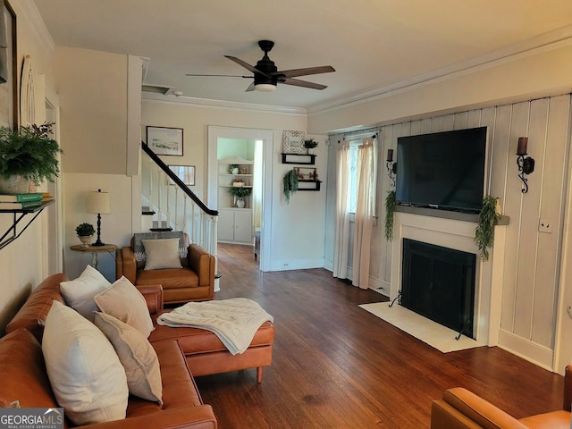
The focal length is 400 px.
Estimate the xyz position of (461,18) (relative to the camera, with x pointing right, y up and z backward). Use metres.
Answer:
(1.19, 1.33, -2.74)

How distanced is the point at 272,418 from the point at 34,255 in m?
1.99

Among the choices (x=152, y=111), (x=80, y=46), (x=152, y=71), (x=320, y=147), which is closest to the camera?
(x=80, y=46)

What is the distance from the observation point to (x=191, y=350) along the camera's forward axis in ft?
8.70

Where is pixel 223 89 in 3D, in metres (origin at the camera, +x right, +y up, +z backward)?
(-0.79, 1.59, -5.15)

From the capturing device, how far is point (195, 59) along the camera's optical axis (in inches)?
151

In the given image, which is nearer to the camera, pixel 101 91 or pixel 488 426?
pixel 488 426

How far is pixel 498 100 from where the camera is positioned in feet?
11.5

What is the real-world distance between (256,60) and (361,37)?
1108 mm

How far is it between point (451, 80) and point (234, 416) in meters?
3.47

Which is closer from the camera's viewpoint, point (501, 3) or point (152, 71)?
point (501, 3)

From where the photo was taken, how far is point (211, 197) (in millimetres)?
6051

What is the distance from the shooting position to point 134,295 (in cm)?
260

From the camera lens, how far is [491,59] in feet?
11.3

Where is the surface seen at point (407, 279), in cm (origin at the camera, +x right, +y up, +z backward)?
(141, -76, -471)

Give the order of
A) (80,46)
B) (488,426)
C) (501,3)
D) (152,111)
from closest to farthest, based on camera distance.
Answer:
(488,426)
(501,3)
(80,46)
(152,111)

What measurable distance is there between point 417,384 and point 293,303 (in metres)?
2.11

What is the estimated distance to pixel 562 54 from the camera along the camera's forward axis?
2963mm

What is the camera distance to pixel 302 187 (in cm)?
664

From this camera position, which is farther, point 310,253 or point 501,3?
point 310,253

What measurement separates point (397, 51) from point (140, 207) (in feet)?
10.9

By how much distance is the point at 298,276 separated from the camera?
20.5 ft

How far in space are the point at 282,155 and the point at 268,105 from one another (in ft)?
2.63
